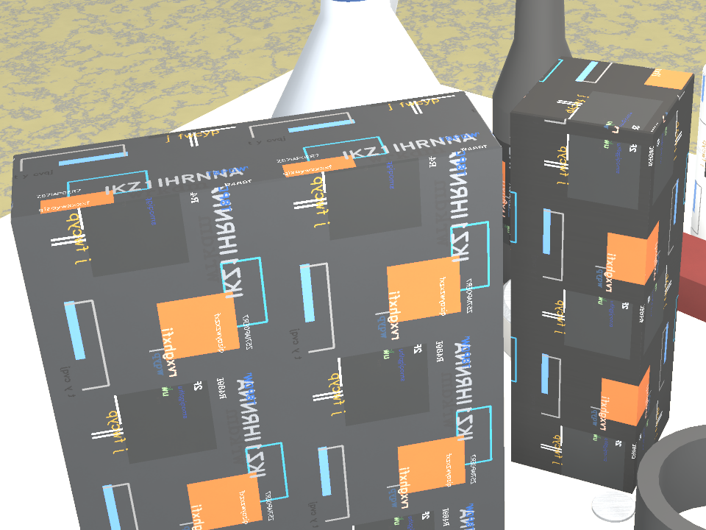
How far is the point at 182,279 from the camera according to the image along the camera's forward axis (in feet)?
1.724

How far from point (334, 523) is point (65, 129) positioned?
88.17 inches

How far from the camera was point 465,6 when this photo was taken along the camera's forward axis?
3.173 metres

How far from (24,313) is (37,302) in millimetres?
438

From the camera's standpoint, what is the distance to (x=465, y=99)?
0.562 meters

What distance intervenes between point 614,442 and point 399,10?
2.547 meters

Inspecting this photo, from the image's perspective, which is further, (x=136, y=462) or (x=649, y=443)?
(x=649, y=443)

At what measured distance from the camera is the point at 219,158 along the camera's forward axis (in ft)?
1.738

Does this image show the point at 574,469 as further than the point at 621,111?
Yes

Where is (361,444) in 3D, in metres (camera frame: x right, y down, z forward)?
(0.004, 0.078, 0.585)

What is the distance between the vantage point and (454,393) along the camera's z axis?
58.0cm

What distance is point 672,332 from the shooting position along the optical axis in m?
0.757

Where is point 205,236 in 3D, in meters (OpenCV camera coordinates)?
(-0.057, -0.011, 0.518)

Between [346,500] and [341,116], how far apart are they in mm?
171

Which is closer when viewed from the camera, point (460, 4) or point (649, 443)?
point (649, 443)

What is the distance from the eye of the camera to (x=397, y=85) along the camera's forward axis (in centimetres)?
60.2

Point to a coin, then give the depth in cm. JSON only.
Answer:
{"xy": [613, 506], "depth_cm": 73.3}

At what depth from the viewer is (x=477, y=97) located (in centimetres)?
119.8
